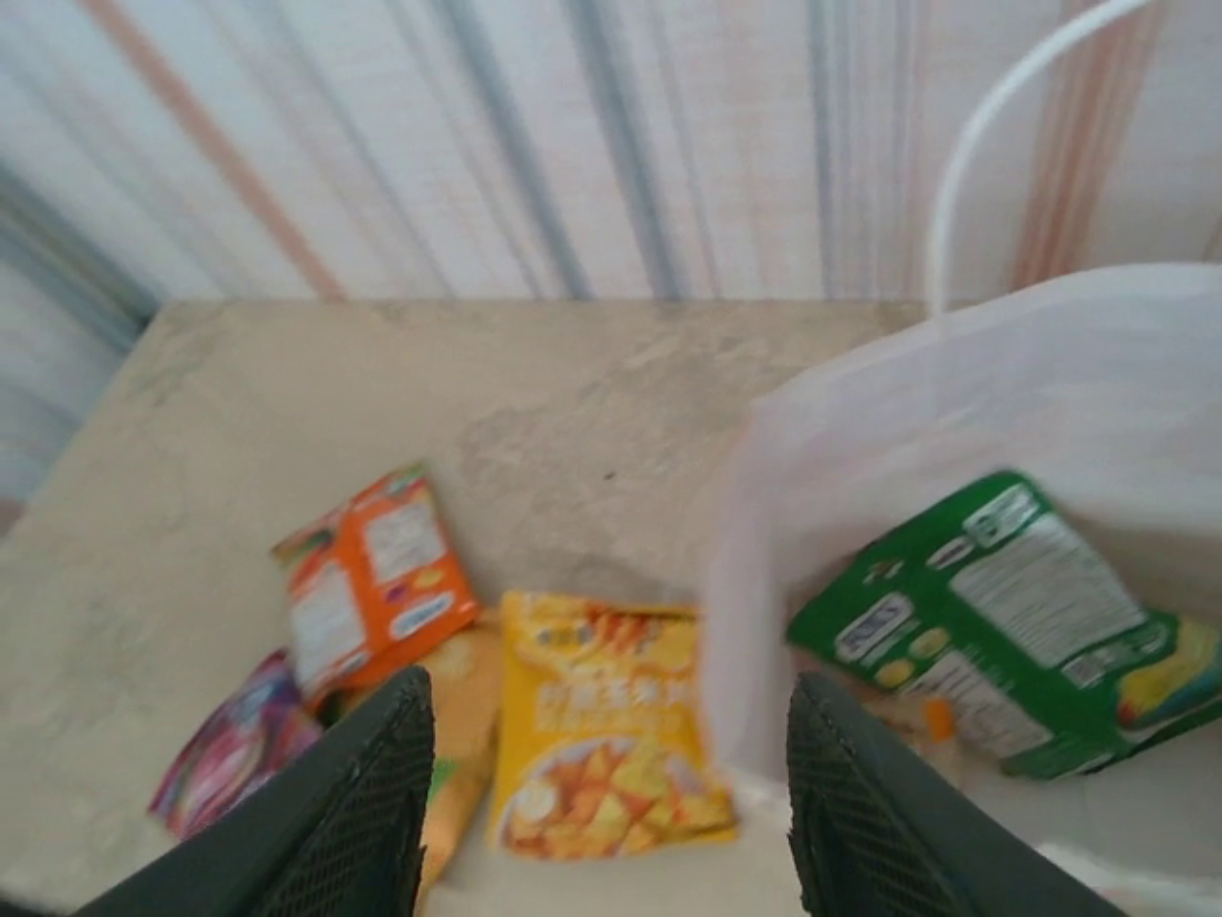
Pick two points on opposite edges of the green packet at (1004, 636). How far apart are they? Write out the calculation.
True size ≈ 15.8 cm
Opposite edges: (880, 537), (1144, 748)
Size in pixels = √((1144 − 880)² + (748 − 537)²) = 338 px
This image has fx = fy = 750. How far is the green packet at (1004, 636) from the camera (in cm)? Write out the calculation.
Distance from the camera = focal length × true size / size in pixels = 750 × 15.8 / 338 = 35.1 cm
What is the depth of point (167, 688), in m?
0.566
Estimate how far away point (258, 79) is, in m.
0.538
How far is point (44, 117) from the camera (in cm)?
63.5
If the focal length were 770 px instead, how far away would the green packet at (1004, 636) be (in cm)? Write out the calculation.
Distance from the camera = focal length × true size / size in pixels = 770 × 15.8 / 338 = 36.0 cm
